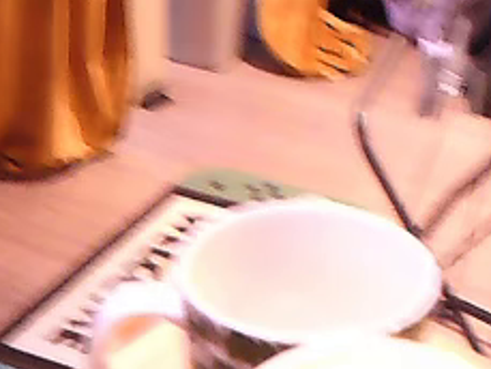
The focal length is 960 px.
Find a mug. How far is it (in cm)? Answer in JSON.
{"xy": [277, 277], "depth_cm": 34.0}
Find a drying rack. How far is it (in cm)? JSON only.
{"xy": [442, 52], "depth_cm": 68.1}
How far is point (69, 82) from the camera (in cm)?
191.5
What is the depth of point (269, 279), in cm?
33.9
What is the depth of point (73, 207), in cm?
189.1
